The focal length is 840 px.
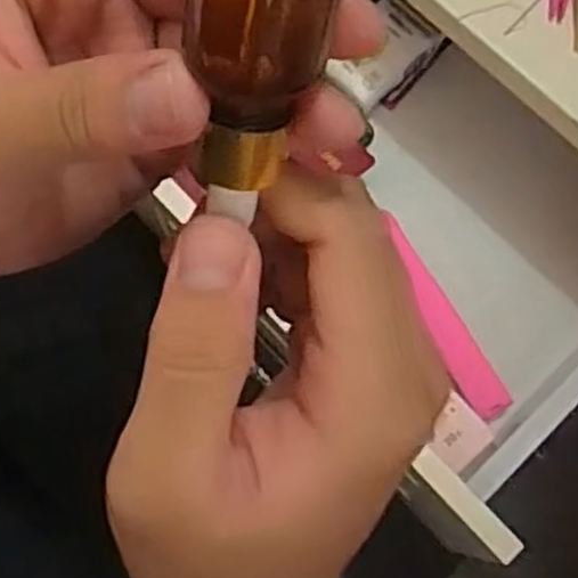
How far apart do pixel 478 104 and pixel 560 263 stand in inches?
5.49

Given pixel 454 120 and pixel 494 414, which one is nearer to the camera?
pixel 494 414

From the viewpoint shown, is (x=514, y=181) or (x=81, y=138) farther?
(x=514, y=181)

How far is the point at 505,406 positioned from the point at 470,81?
0.257 meters

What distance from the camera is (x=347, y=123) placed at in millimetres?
168

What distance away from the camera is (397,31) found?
614 millimetres

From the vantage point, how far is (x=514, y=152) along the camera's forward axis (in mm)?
660

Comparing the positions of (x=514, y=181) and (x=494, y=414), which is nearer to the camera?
(x=494, y=414)

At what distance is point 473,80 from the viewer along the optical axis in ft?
2.179

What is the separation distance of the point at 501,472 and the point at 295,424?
374 millimetres

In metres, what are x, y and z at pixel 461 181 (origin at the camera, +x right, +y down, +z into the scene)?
(0.137, -0.087, 0.678)

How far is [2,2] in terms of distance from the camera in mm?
181

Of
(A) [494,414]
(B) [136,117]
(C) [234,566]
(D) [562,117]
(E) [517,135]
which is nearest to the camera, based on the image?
(B) [136,117]

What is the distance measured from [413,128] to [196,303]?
1.781ft

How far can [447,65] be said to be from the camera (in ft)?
2.185

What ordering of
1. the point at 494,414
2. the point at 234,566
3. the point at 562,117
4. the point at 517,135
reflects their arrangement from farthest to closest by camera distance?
the point at 517,135 > the point at 494,414 > the point at 562,117 > the point at 234,566

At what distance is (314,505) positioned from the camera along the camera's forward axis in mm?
182

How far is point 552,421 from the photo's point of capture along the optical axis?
1.749ft

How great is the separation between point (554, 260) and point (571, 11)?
0.201m

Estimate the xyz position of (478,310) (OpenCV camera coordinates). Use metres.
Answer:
(0.133, 0.014, 0.607)

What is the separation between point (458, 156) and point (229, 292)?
21.10 inches

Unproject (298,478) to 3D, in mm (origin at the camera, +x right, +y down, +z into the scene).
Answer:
(2, 40, 183)

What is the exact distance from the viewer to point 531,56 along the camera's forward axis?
50.6 centimetres
